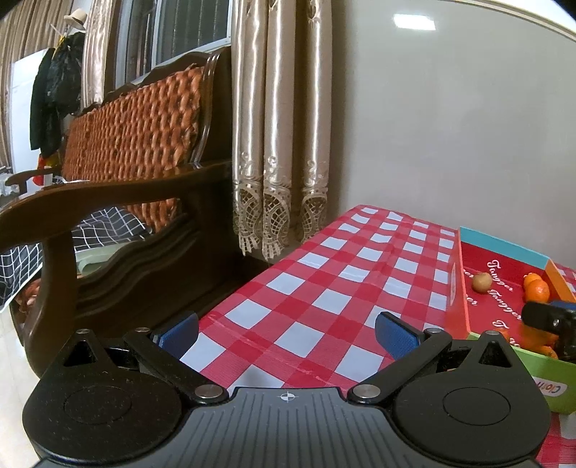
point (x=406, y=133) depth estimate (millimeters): 506
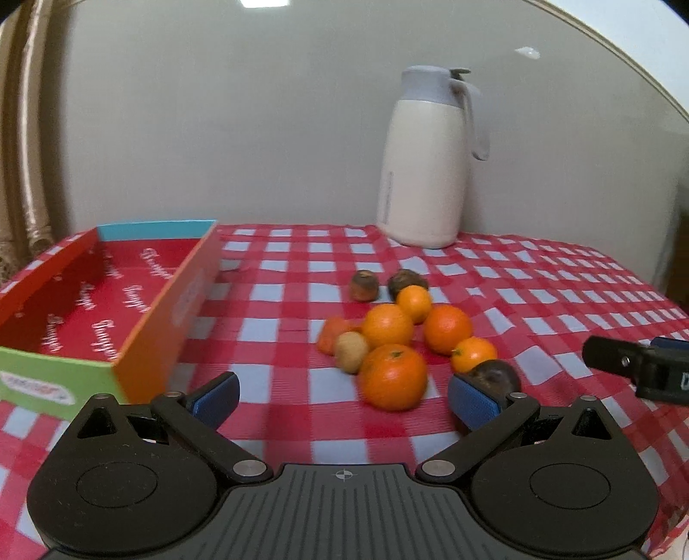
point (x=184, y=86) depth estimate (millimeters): 411
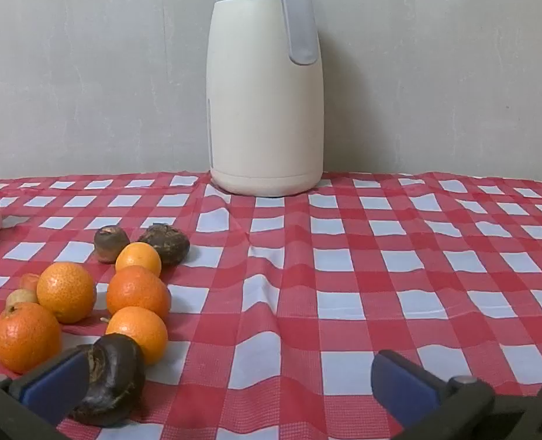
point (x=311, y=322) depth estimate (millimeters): 259
